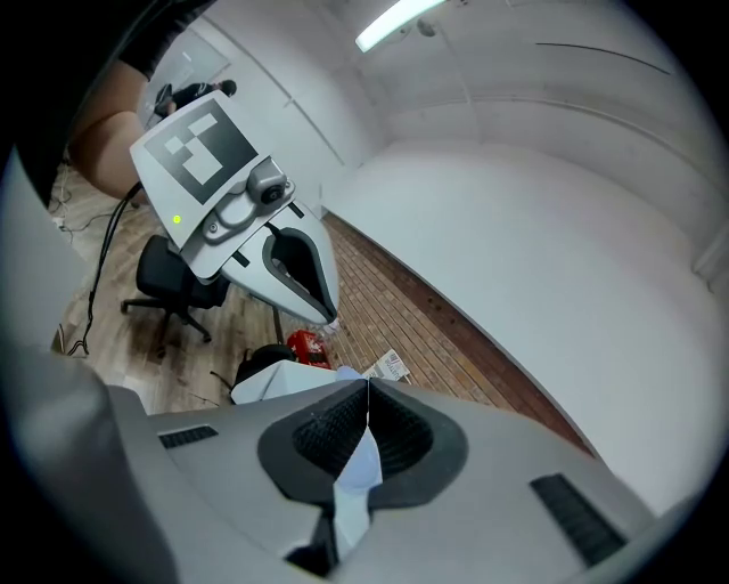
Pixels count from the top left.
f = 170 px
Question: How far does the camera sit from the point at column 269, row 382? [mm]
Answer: 635

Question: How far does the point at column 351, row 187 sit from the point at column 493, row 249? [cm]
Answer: 229.6

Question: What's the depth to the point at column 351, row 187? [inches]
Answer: 96.4

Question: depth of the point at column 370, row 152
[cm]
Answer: 267.0

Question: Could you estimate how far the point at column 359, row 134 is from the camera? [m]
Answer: 2.381

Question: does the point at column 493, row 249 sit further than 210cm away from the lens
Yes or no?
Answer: no

